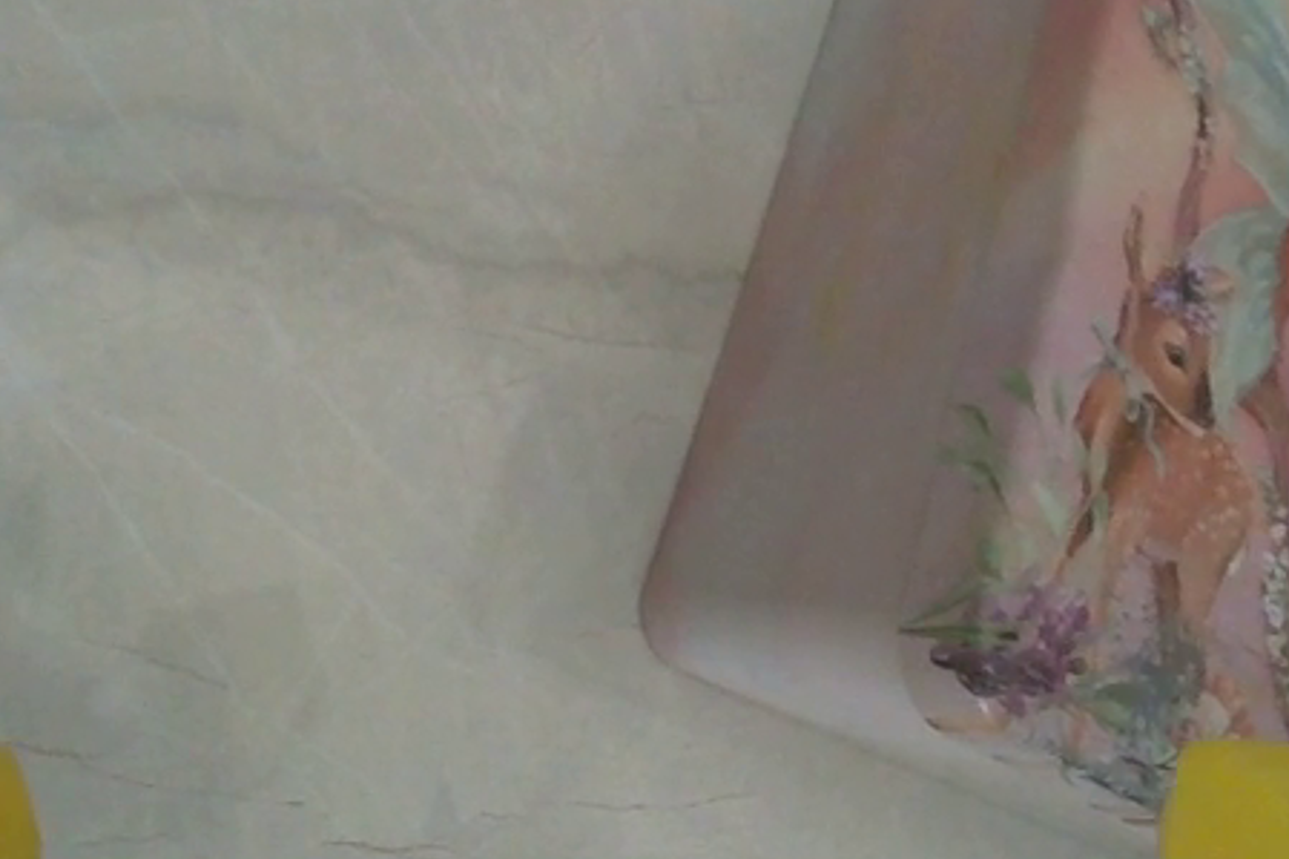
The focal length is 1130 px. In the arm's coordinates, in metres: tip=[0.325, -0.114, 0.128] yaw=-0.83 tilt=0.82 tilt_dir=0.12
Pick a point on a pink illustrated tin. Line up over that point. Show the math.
Pink illustrated tin: at (1103, 458)
Going straight down, the gripper lands at: (243, 696)
Gap right in the picture: about 0.099 m
Gap up in the picture: about 0.036 m
Picture right, in the arm's axes = (cos(yaw), sin(yaw)) = (cos(-0.83), sin(-0.83)) = (0.675, -0.738)
Picture up, in the arm's axes = (-sin(yaw), cos(yaw)) = (0.738, 0.675)
Move = gap right * picture right + gap up * picture up = 0.099 * (0.675, -0.738) + 0.036 * (0.738, 0.675) = (0.093, -0.049) m
New position = tip + move = (0.325, -0.114) + (0.093, -0.049) = (0.418, -0.163) m
Distance to move = sqrt(0.093^2 + (-0.049)^2) = 0.105 m
Lined up to begin with (within 0.02 m)? 0.105 >= 0.02, so no
